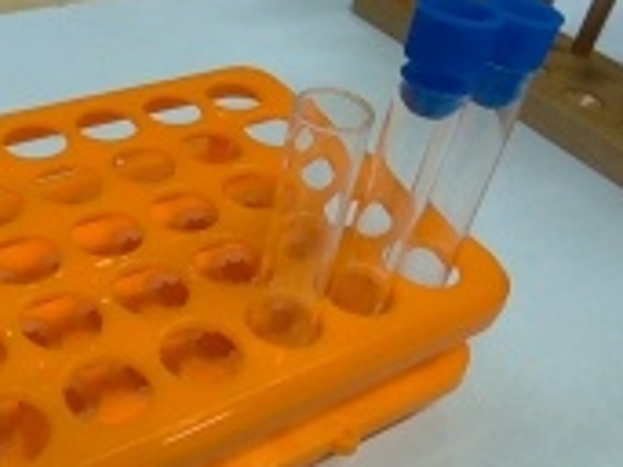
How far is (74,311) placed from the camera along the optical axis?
174mm

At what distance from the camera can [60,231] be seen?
7.48 inches

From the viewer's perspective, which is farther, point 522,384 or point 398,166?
point 522,384

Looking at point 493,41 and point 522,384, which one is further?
point 522,384

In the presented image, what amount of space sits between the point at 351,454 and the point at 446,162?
0.07 metres

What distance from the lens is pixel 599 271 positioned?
30.2 cm

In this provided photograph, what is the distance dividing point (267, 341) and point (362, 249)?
0.03 m

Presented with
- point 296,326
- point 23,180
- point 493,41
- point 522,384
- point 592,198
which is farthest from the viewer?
point 592,198

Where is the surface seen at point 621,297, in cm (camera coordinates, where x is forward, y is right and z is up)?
(29.2, 10.7, -2.3)

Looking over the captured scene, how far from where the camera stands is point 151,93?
24.8cm

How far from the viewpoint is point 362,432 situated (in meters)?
0.20

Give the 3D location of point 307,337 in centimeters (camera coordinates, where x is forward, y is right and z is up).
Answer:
(17.8, -0.1, -2.3)

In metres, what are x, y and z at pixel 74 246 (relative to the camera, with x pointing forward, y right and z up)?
(0.187, -0.058, -0.003)

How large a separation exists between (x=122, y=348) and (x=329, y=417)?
0.06 m

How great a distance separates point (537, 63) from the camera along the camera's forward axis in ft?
0.56

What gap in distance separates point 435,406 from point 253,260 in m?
0.07

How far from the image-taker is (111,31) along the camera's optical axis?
379 mm

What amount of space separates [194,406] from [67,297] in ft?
0.14

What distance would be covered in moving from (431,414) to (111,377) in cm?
10.5

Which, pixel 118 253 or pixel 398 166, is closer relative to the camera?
pixel 398 166

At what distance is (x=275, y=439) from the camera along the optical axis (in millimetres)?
182

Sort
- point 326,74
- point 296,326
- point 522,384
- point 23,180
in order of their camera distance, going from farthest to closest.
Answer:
point 326,74, point 522,384, point 23,180, point 296,326

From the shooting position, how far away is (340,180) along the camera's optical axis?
0.512ft
